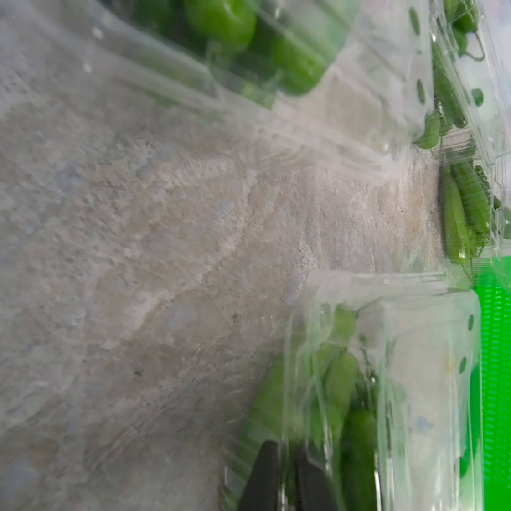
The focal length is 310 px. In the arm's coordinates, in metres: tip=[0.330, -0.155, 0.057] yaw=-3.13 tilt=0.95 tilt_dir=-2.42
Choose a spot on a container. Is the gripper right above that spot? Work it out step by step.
Container: pixel (311, 74)
Spot straight below the gripper: (211, 418)
Error right in the image ~ 0.009 m
Error up in the image ~ 0.120 m
Image right, in the arm's axes = (cos(yaw), sin(yaw)) = (cos(-3.13), sin(-3.13)) = (-1.000, -0.012)
Image up, in the arm's axes = (-sin(yaw), cos(yaw)) = (0.012, -1.000)
Move = error right * image right + error up * image up = 0.009 * (-1.000, -0.012) + 0.120 * (0.012, -1.000) = (-0.008, -0.120) m
Target = tip + move = (0.330, -0.155) + (-0.008, -0.120) = (0.322, -0.275) m
Length of the move = sqrt((-0.008)**2 + (-0.120)**2) = 0.120 m
Lined up (within 0.02 m)? 0.120 >= 0.02, so no
